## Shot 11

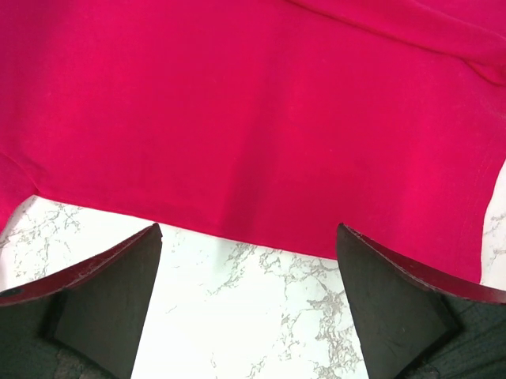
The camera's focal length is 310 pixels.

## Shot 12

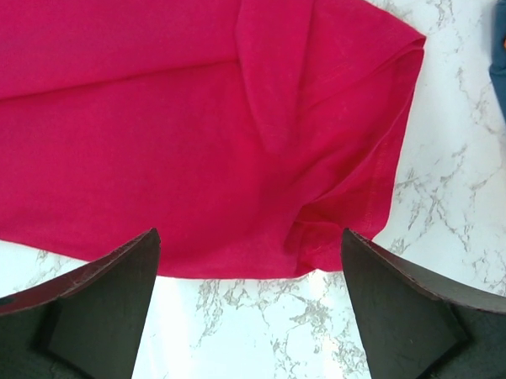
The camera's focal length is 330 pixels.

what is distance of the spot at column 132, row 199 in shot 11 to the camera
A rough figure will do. 258 mm
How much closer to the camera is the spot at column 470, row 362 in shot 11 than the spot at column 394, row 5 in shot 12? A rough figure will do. 240 mm
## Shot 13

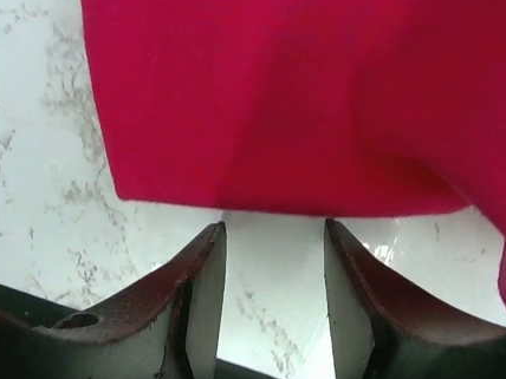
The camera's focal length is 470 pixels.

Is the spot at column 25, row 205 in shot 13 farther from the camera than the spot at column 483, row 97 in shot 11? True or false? false
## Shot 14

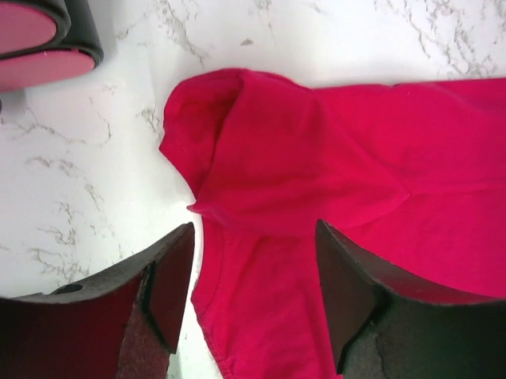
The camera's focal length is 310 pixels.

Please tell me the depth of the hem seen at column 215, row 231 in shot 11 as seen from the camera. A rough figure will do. 267 mm
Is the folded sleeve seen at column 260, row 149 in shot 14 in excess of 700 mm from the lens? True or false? false
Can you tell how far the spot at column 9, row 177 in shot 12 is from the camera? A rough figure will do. 296 mm
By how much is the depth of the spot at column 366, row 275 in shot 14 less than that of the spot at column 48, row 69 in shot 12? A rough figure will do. 214 mm
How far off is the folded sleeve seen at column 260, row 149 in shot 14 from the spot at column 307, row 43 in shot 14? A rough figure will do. 114 mm
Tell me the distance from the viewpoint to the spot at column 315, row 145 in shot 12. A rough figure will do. 288 mm
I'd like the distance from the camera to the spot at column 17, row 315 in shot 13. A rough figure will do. 192 mm
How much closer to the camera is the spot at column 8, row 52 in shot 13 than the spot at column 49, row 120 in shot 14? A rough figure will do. 129 mm
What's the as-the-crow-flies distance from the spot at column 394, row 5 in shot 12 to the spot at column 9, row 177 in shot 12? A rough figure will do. 386 mm
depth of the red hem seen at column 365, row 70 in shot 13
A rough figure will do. 128 mm
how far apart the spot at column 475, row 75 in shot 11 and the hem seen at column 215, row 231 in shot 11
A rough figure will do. 292 mm
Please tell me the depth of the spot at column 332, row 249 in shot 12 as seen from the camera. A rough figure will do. 264 mm
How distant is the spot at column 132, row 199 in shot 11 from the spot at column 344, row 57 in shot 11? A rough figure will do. 229 mm
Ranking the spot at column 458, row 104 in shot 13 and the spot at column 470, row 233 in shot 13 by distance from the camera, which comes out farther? the spot at column 470, row 233 in shot 13
